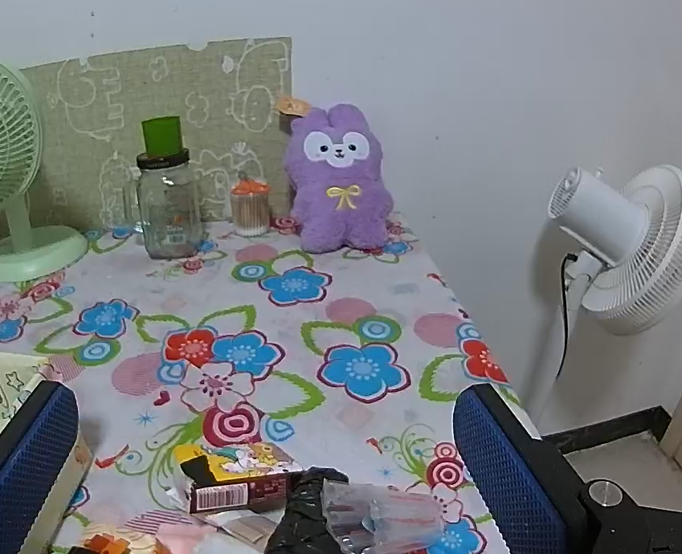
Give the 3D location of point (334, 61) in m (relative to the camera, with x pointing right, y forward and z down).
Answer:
(-0.002, 0.703, -0.326)

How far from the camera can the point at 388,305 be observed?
1.777 feet

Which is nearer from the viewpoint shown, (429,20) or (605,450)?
(429,20)

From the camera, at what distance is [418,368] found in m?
0.443

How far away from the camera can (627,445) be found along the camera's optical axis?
4.033 ft

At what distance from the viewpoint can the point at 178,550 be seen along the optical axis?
0.845 ft

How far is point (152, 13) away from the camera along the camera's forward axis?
62.3 cm

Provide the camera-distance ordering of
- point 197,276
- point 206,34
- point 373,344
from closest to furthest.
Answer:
point 373,344
point 197,276
point 206,34

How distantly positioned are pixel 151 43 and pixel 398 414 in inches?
24.40

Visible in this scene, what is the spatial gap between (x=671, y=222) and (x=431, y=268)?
39.0 centimetres

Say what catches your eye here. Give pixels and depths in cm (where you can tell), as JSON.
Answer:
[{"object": "small container", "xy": [251, 208], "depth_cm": 69.9}, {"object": "glass jar", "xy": [173, 212]}, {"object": "table", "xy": [349, 312], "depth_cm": 52.9}, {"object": "white fan", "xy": [630, 248], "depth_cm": 68.8}]

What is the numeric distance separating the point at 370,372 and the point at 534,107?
595 millimetres

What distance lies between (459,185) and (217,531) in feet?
2.256

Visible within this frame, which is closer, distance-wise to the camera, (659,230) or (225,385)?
(225,385)

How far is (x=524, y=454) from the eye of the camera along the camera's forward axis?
0.091 m

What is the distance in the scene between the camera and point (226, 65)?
0.680 m

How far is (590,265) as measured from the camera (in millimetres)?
738

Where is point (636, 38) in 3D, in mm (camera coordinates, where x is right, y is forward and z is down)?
(587, 745, -434)
